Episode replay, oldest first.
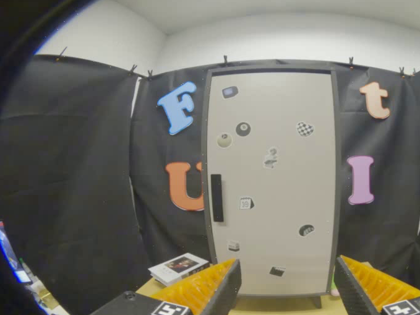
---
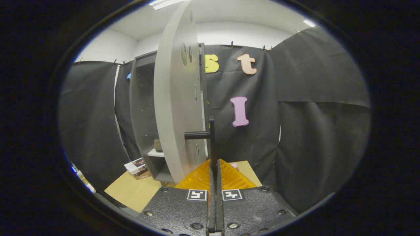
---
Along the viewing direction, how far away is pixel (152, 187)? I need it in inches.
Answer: Relative to the camera, pixel (152, 187) sits at a depth of 10.7 inches.
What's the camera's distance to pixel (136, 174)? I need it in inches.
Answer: Pixel (136, 174) appears at a camera distance of 11.5 inches.
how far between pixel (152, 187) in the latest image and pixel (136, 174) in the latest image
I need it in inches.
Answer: The estimated distance from pixel (136, 174) in the latest image to pixel (152, 187) in the latest image is 3.7 inches.
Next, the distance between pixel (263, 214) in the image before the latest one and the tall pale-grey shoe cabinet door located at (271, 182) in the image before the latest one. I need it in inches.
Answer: Pixel (263, 214) in the image before the latest one and the tall pale-grey shoe cabinet door located at (271, 182) in the image before the latest one sit about 4.1 inches from each other.
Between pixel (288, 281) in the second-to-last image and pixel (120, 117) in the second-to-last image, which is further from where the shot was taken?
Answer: Of the pair pixel (120, 117) in the second-to-last image and pixel (288, 281) in the second-to-last image, the one farther out is pixel (120, 117) in the second-to-last image.
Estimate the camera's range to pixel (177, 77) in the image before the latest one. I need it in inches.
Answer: From where the picture was taken, pixel (177, 77) in the image before the latest one is about 52.4 inches away.
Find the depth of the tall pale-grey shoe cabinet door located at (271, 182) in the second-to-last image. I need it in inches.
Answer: From the lens, the tall pale-grey shoe cabinet door located at (271, 182) in the second-to-last image is about 19.7 inches away.
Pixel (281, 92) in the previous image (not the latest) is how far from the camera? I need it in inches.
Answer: In camera coordinates, pixel (281, 92) in the previous image (not the latest) has a depth of 19.4 inches.
